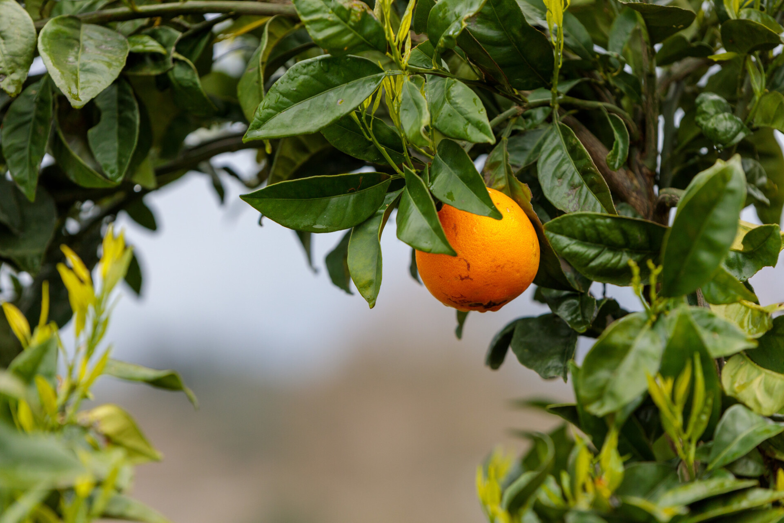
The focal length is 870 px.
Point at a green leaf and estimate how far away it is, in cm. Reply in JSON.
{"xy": [321, 201], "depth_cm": 51.9}
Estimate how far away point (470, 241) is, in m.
0.520
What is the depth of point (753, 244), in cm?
50.5
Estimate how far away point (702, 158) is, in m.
0.667
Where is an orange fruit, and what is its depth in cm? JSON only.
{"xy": [482, 257], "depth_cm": 51.9}
